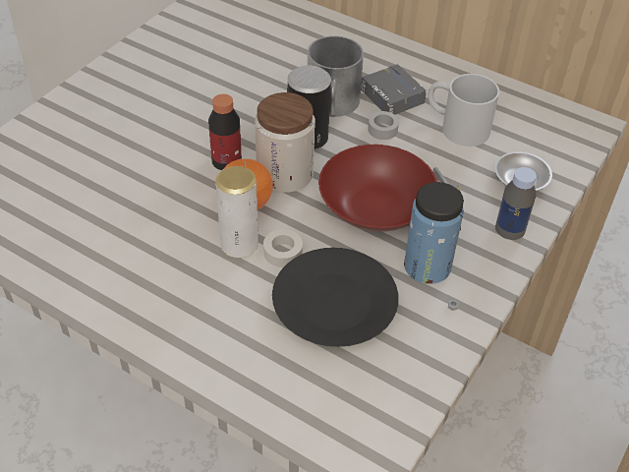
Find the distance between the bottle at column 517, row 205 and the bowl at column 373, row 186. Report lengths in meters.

0.23 m.

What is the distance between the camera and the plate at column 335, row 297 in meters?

1.18 m.

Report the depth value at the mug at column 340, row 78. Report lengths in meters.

1.38 m.

